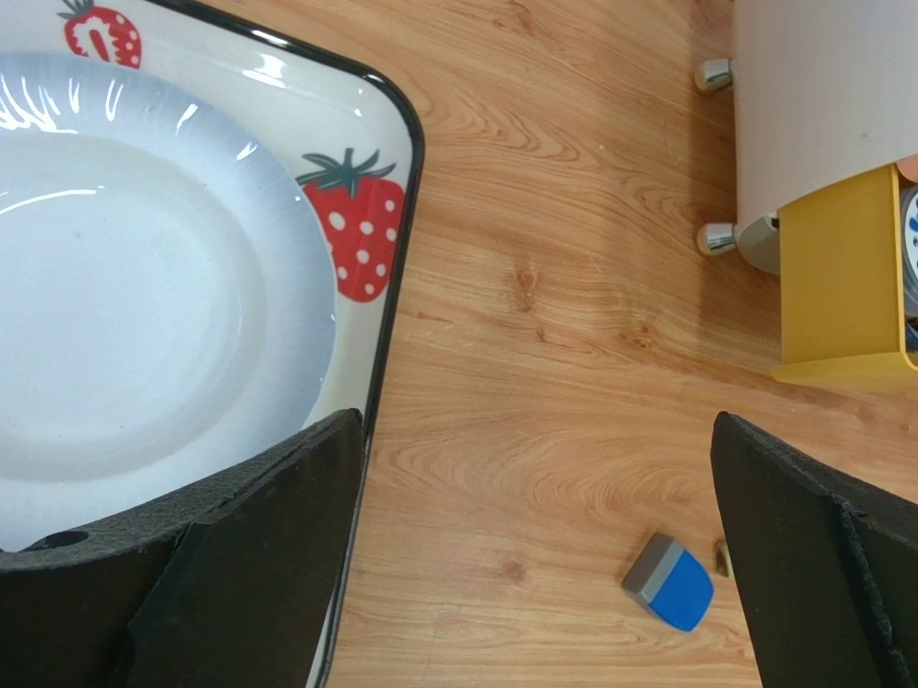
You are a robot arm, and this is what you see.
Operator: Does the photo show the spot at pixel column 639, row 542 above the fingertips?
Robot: No.
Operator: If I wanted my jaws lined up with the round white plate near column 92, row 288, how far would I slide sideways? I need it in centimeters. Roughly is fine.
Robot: For the round white plate near column 92, row 288: 20cm to the left.
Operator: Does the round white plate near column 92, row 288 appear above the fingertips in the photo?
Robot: Yes.
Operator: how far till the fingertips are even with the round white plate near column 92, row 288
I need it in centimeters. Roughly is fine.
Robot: Roughly 12cm.
